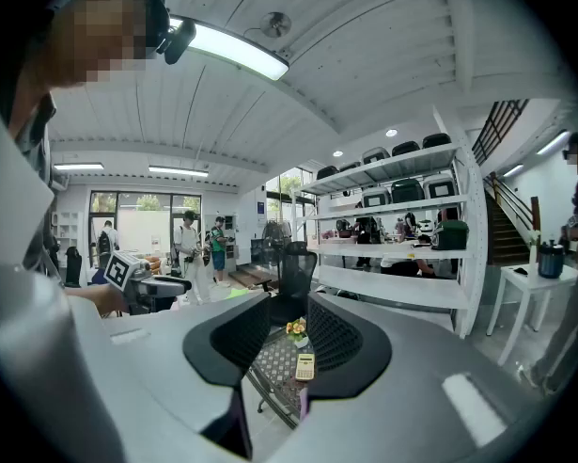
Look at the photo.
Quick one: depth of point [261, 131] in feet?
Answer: 6.6 ft
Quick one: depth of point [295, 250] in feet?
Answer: 6.0 ft
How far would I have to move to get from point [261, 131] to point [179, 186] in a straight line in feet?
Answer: 10.8 ft
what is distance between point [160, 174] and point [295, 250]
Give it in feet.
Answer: 13.8 ft
